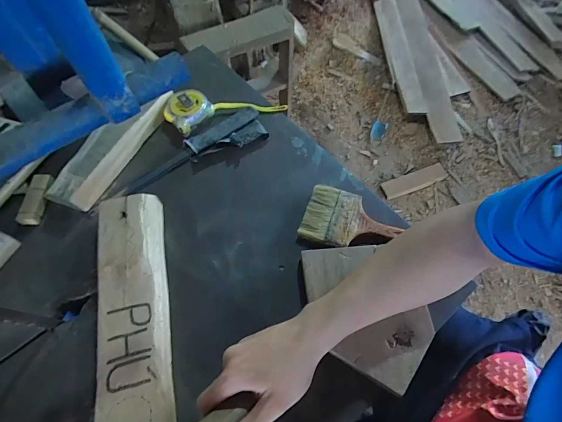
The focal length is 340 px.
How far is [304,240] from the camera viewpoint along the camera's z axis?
0.476m

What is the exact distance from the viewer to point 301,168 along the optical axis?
543 millimetres

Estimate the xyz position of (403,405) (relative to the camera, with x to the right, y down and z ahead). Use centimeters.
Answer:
(14.8, 23.4, 39.9)

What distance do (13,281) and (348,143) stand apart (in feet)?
4.467

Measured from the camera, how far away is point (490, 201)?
0.367m

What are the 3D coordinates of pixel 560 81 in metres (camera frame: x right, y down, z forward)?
(1.367, -0.628, 1.629)

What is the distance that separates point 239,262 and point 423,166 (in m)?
1.268

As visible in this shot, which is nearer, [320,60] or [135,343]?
[135,343]

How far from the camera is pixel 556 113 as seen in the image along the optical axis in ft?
5.118

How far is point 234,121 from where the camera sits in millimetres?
580

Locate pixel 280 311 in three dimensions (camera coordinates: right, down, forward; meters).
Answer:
(0.000, 0.126, 0.427)

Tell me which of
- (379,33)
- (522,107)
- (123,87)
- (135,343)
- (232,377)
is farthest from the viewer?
(379,33)

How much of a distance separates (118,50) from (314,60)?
1.064 metres

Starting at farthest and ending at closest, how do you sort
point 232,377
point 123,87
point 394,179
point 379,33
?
point 379,33 → point 394,179 → point 232,377 → point 123,87

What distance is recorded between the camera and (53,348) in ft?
1.415

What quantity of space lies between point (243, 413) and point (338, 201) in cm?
29.5

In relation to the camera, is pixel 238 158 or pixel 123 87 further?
pixel 238 158

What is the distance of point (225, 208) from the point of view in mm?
502

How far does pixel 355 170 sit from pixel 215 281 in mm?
1143

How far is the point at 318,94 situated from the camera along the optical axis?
5.718 feet

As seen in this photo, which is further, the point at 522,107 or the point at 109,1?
the point at 109,1

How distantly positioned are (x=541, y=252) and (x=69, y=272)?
0.551 meters

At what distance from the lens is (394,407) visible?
15.74 inches
